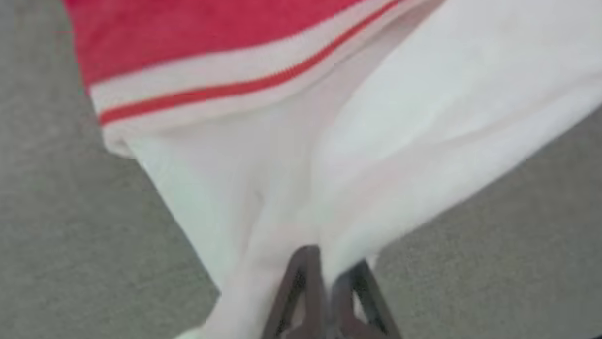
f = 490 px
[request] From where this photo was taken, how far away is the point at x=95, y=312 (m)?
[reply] 0.180 m
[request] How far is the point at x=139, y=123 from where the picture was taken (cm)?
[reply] 16.0 cm
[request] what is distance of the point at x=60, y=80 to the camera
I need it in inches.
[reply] 6.8 in
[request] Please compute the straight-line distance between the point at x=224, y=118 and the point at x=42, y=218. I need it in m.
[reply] 0.076 m
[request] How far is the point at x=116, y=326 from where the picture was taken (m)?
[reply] 0.181 m
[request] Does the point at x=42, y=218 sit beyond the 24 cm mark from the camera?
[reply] No
